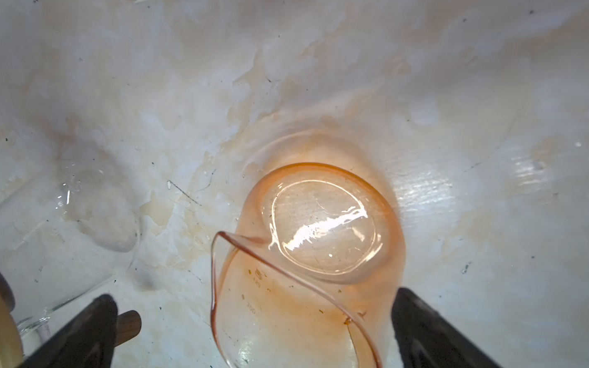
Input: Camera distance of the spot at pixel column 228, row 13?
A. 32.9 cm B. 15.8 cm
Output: B. 15.8 cm
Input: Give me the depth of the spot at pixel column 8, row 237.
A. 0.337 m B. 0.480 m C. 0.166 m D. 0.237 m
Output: A. 0.337 m
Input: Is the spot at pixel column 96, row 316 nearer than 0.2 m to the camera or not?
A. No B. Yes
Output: B. Yes
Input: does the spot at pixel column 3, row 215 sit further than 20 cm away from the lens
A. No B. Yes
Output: B. Yes
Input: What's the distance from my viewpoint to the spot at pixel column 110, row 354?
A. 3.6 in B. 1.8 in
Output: A. 3.6 in
